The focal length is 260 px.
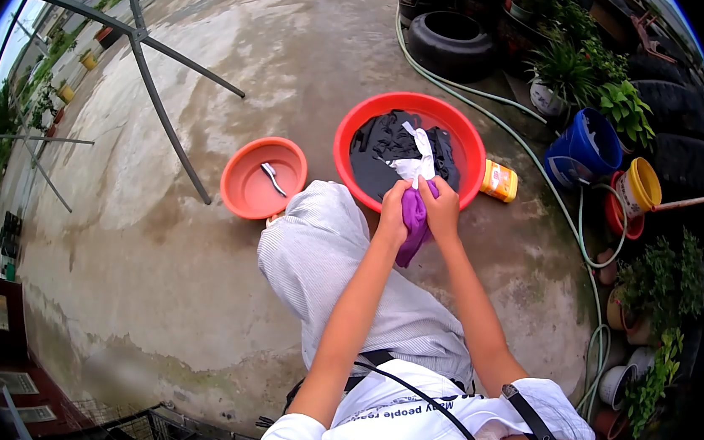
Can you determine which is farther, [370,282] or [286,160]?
[286,160]

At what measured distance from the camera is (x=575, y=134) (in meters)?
0.749

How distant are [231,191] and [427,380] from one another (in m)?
0.973

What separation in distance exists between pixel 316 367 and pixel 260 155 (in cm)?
95.3

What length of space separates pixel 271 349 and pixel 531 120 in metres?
1.682

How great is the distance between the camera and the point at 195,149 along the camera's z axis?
1218 millimetres

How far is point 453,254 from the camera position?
15.40 inches

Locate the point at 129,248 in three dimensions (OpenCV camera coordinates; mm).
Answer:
(-1262, 170, 1063)

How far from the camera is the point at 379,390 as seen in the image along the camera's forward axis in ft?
1.184

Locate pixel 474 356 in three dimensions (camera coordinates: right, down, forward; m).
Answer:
(0.200, 0.220, 0.343)

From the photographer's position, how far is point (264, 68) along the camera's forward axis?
1.360 metres

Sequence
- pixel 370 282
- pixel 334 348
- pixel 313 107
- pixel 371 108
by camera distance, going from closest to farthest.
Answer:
pixel 334 348 → pixel 370 282 → pixel 371 108 → pixel 313 107

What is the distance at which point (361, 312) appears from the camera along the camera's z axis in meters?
0.375

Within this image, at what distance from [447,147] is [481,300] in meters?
0.785

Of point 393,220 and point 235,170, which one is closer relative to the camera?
point 393,220

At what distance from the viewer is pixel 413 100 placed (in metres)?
1.013

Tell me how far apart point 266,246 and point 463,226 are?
2.736 ft

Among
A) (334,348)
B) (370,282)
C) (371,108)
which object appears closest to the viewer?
(334,348)

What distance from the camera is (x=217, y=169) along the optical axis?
1.137 metres

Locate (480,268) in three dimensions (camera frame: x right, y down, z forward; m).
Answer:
(0.507, 0.192, 0.923)

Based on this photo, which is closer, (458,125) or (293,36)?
(458,125)

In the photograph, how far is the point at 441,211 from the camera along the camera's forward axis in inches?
15.47

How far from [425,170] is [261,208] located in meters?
0.653
